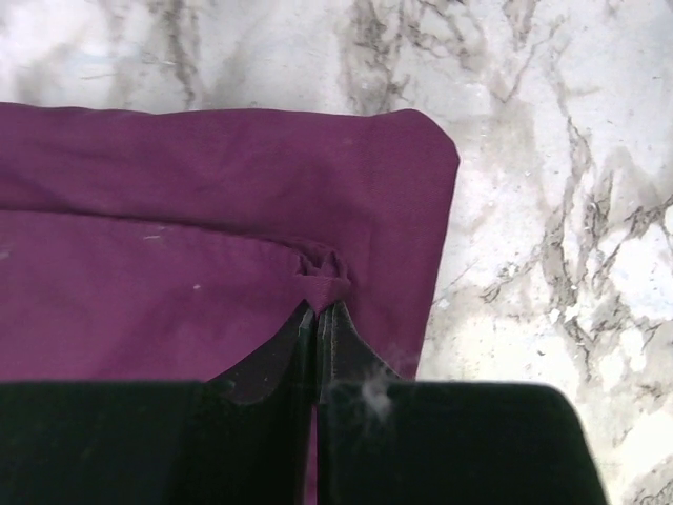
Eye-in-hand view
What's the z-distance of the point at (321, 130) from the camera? About 17.8 cm
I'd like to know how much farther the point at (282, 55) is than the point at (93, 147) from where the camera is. About 6.1 cm
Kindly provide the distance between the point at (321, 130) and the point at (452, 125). About 10.7 cm
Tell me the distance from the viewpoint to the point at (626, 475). About 25.3 cm
